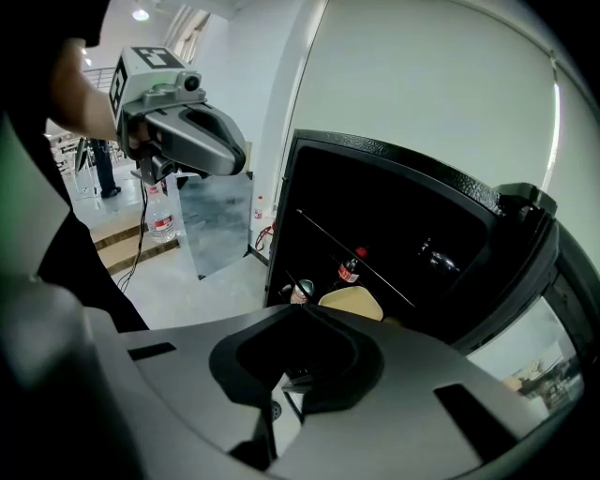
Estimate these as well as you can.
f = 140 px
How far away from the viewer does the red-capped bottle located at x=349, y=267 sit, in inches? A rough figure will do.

15 inches

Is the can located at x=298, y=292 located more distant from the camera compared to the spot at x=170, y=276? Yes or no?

no

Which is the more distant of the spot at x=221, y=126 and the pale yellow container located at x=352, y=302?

the pale yellow container located at x=352, y=302

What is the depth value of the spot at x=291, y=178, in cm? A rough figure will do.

30 centimetres

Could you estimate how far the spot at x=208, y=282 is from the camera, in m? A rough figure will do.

1.03 metres

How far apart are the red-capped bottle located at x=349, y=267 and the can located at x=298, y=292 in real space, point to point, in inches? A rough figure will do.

7 inches

